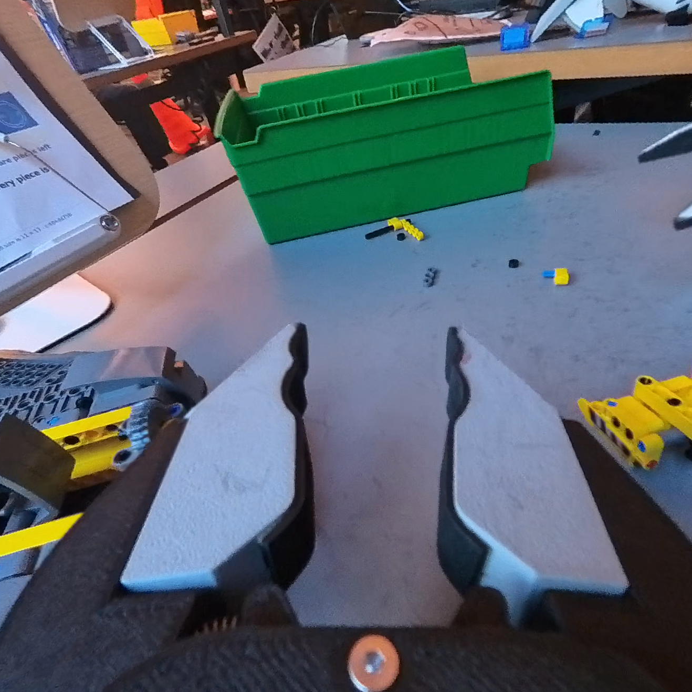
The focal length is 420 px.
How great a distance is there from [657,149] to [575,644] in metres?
0.33

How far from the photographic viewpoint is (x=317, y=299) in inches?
13.27

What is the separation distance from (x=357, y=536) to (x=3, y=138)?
1.076 feet

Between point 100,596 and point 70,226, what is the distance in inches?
12.64

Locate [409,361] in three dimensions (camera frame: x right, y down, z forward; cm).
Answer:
(4.2, 1.1, 26.3)

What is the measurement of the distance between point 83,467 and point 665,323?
1.047 feet

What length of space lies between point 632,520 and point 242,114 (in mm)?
559

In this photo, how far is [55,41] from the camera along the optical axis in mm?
1643

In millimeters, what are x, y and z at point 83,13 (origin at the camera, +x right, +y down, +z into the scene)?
(-907, -1157, 1640)

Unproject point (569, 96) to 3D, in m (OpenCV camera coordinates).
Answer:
(0.299, -0.326, 0.555)

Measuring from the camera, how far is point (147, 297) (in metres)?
0.39

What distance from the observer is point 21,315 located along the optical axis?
388 mm

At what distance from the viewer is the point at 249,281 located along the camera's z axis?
0.38 metres

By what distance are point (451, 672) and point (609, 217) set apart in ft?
1.33

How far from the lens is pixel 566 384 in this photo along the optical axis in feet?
0.74

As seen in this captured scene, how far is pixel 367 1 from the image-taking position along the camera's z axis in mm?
972

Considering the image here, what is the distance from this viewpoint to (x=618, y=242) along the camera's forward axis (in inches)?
12.64

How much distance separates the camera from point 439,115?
0.36m
